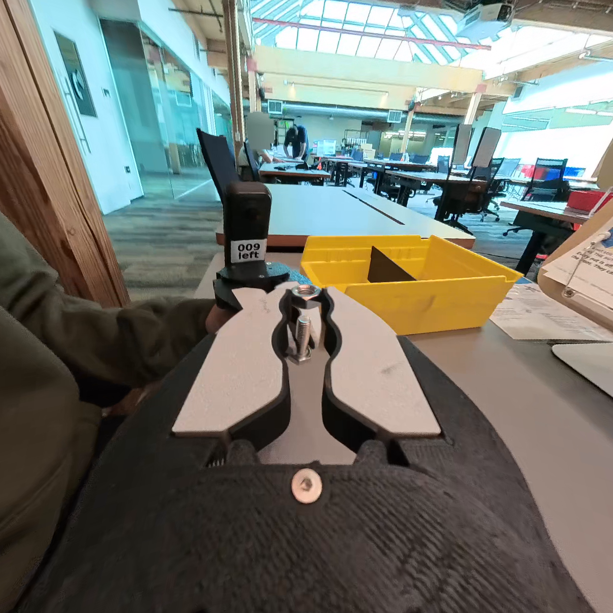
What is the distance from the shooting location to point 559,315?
0.49 meters

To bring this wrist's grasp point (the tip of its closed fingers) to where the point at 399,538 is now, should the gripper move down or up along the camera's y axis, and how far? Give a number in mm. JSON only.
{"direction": "down", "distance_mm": 47}

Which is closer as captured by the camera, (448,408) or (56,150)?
(448,408)

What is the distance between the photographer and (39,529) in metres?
0.17

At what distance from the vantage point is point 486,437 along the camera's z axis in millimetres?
62

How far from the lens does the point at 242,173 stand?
301.8cm

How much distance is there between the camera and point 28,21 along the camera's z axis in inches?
19.75

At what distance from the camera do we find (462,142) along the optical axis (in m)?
2.37

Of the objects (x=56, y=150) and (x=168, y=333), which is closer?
(x=168, y=333)

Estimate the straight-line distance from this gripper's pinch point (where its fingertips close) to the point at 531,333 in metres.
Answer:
0.47

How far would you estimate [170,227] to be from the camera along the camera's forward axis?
3.28 m

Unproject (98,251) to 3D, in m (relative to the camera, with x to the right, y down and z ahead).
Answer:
(-0.564, -0.149, 0.696)

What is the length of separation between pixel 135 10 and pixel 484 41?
19.872 feet

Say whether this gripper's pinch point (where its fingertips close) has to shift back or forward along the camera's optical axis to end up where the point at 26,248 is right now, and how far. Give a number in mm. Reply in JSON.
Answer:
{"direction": "forward", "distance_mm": 128}

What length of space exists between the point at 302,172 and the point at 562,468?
115.66 inches

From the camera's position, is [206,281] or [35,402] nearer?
[35,402]

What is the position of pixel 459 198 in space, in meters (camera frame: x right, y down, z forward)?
(1.781, -1.251, 2.985)

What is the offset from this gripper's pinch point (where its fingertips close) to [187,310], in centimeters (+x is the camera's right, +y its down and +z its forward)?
(-13.7, 1.2, 15.2)

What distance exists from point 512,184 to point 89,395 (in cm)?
609.8

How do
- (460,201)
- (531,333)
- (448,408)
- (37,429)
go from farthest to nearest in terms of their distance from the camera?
(460,201) → (531,333) → (37,429) → (448,408)

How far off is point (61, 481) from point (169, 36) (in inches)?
266.16

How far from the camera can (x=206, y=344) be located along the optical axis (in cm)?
9.0

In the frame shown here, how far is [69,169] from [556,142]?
7.24m

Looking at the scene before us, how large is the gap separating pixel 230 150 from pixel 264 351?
1.60 meters

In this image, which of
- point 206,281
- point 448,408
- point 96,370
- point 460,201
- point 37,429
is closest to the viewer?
point 448,408

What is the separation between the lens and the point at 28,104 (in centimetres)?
50.2

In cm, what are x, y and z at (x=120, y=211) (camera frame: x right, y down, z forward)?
(-278.1, -142.3, 385.2)
